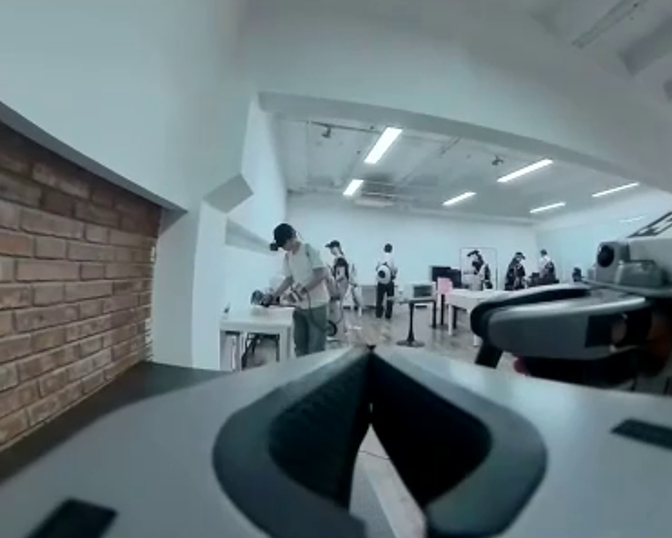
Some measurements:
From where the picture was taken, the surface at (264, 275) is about 4.468 meters away.
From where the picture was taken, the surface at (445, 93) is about 1.414 meters away.
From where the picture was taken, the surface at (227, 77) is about 1.164 meters away.
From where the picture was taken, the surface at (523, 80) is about 1.494 meters away.
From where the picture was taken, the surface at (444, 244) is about 4.860 meters away.
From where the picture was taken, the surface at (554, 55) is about 1.525 meters away.
